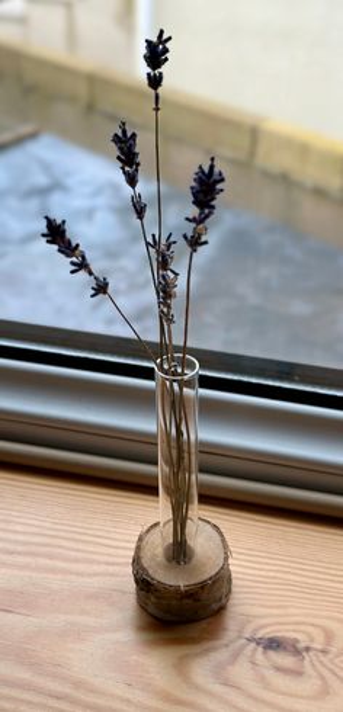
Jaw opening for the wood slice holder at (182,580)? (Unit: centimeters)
5.5 cm

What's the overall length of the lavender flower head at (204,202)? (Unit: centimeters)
4.8 cm

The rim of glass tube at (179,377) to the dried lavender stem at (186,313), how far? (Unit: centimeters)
3.6 cm

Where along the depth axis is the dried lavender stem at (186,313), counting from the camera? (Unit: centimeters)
66.1 cm

